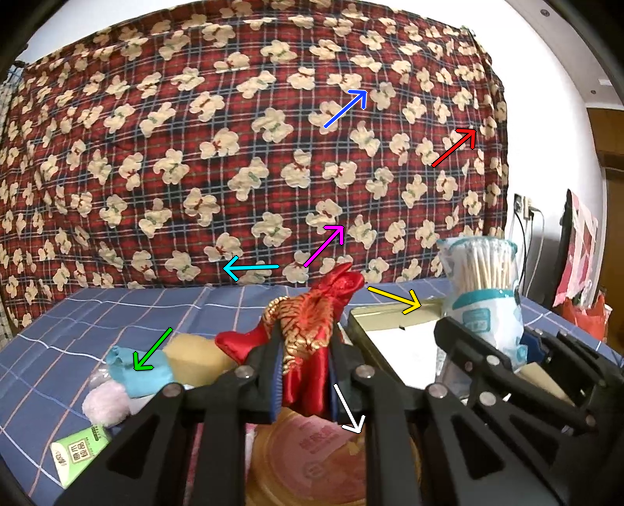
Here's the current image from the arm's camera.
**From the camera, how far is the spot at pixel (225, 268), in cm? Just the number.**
46.8

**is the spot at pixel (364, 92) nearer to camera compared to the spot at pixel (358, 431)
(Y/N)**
N

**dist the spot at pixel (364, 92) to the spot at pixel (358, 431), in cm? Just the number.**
55.2

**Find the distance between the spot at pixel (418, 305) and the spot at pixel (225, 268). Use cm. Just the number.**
36.5

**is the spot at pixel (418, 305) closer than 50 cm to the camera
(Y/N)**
Y

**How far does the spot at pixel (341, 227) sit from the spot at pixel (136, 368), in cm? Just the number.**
44.2

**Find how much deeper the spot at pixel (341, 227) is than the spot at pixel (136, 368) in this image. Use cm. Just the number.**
36.3

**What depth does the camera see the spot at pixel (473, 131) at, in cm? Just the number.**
48.7

